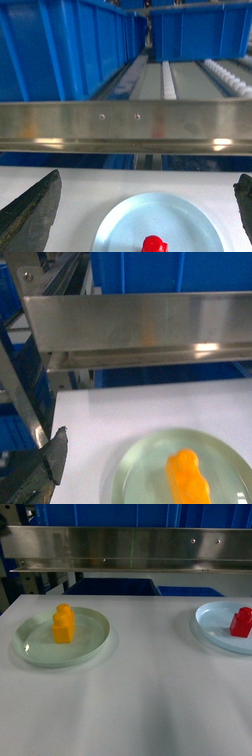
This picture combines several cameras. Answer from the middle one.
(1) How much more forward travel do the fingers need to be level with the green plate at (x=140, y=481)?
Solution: Looks like 12 centimetres.
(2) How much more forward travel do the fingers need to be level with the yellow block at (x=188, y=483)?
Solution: Looks like 9 centimetres.
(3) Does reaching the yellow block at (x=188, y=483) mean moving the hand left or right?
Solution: Right!
